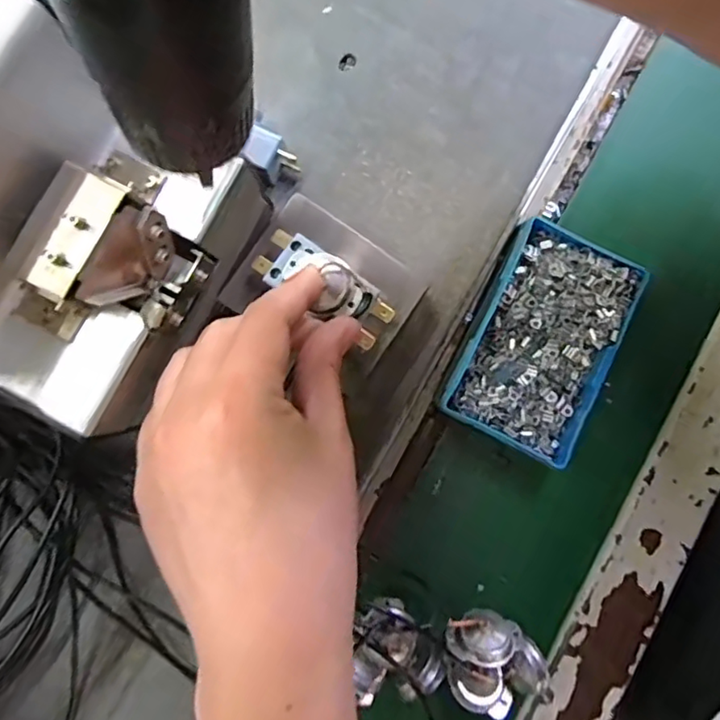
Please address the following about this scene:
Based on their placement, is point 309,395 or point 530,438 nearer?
point 309,395

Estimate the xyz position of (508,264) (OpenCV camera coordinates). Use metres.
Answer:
(0.079, -0.052, 0.314)

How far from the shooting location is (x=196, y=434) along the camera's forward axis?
0.193 meters

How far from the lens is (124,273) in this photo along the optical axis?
221 mm

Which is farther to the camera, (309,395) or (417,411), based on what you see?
(417,411)

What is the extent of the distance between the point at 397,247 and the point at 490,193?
56mm

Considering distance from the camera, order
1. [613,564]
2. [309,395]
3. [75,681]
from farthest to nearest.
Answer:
[613,564] → [75,681] → [309,395]

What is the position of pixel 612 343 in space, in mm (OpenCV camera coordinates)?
(130, -11, 314)

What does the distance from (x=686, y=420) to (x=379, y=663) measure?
20.2 cm

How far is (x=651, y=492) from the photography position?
1.089ft

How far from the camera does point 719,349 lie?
0.335 metres

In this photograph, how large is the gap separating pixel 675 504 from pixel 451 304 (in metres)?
0.159

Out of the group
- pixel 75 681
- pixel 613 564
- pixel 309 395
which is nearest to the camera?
pixel 309 395

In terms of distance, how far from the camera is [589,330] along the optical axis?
319mm

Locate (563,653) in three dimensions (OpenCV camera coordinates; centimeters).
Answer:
(10.2, 14.4, 32.6)

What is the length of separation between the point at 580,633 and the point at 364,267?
0.218 m

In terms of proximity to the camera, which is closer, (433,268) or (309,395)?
(309,395)

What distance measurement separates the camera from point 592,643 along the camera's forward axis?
330 millimetres

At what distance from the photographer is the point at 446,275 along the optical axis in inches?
12.09

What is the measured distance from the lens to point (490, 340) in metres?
0.327

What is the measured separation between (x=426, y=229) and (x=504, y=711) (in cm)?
24.0

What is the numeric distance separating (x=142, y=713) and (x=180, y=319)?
0.644 feet

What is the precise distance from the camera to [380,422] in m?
0.330
